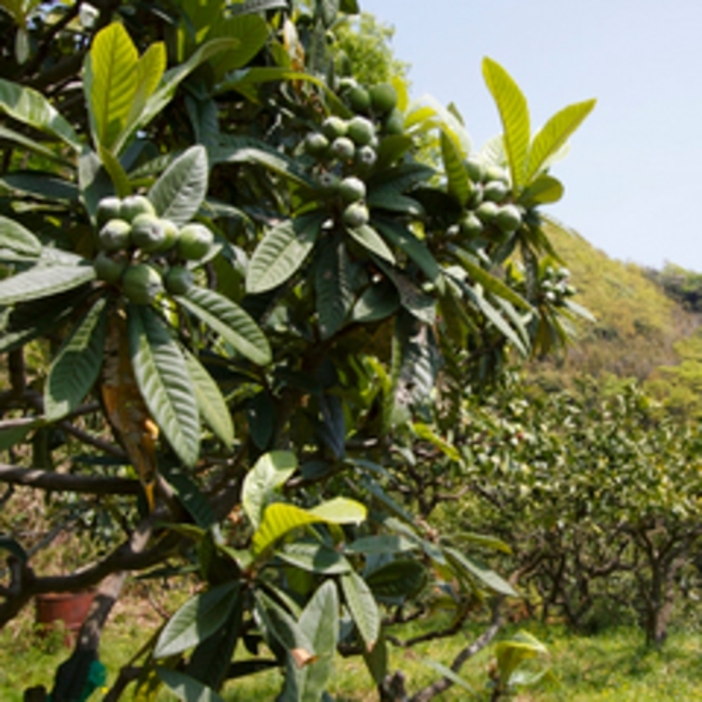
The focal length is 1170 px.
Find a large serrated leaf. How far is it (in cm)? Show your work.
Location: (164, 382)
Endpoints: (137, 305), (193, 464)
Apparent size = √((193 - 137)² + (464 - 305)²) = 169 px
Real size ≈ 18.5 cm
Depth = focal length · real size / apparent size = 1170 · 18.5 / 169 = 128.1 cm
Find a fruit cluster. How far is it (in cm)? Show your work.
Location: (353, 147)
Endpoints: (343, 223), (372, 86)
Apparent size = √((372 - 343)² + (223 - 86)²) = 140 px
Real size ≈ 17.0 cm
Depth = focal length · real size / apparent size = 1170 · 17.0 / 140 = 142.1 cm
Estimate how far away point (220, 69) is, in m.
1.467
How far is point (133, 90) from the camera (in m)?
1.321
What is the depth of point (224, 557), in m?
1.378
